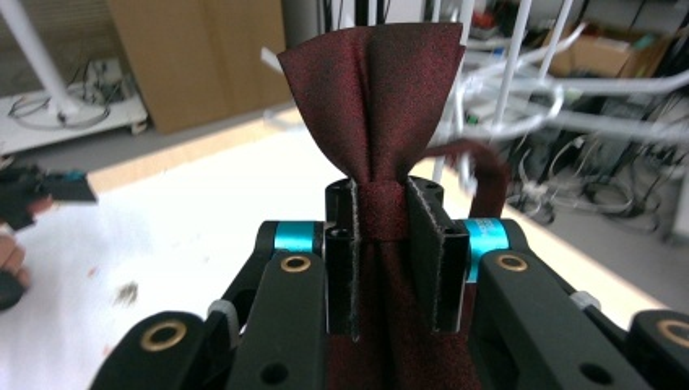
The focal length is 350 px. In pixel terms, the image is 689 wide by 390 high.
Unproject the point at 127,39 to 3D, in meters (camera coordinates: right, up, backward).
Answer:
(-0.948, 0.678, -1.535)

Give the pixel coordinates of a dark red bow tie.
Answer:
(376, 122)

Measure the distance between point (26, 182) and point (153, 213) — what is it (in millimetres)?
130

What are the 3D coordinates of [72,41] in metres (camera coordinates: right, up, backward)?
(-1.535, 0.865, -1.980)

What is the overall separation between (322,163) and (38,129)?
198.4cm

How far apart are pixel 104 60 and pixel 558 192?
8.319ft

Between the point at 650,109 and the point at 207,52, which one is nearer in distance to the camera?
the point at 650,109

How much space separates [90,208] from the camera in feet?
1.357

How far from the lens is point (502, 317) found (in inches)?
2.39

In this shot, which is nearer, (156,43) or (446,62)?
(446,62)

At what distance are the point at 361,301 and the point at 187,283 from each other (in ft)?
0.937

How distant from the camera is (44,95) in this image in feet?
6.720

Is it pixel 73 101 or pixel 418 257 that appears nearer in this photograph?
pixel 418 257

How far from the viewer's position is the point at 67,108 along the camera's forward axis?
1824 mm

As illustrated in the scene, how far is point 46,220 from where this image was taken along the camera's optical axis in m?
0.398

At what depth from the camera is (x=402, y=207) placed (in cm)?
10.7

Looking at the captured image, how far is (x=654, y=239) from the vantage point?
124.4 centimetres

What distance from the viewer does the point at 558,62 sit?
2.211 meters
